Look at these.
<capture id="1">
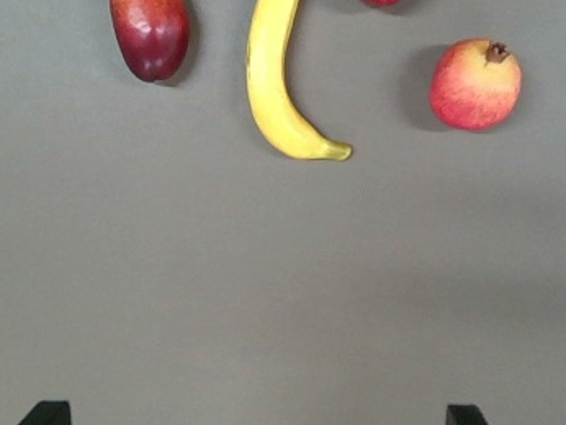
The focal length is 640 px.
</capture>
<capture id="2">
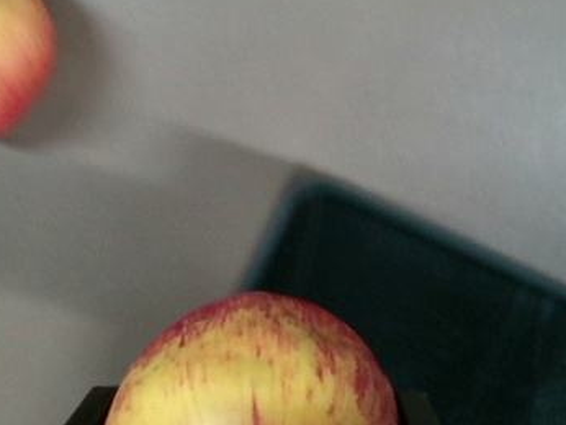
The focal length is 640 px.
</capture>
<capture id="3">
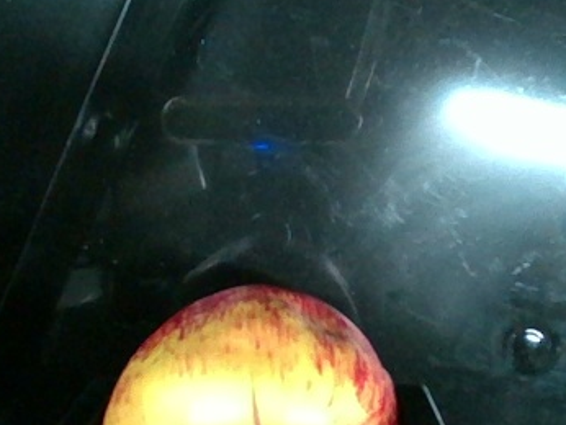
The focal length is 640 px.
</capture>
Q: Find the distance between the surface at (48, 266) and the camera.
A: ~184mm.
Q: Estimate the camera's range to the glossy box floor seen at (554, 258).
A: ~185mm.
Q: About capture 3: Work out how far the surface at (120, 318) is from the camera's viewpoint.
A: ~186mm.
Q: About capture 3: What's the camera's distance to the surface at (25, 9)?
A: ~130mm.
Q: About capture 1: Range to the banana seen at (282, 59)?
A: ~575mm.
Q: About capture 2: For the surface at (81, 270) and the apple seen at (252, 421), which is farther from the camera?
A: The surface at (81, 270).
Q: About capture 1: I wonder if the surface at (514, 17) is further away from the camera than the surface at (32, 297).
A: No.
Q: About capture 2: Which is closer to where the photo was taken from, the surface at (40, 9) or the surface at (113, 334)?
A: The surface at (40, 9).
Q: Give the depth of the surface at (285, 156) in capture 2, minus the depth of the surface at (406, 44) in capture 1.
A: -276mm.
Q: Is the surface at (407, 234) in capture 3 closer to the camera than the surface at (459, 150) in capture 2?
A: Yes.
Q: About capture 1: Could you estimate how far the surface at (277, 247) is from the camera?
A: ~635mm.
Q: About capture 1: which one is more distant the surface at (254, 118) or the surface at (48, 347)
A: The surface at (48, 347).
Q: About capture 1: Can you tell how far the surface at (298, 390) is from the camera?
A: ~659mm.
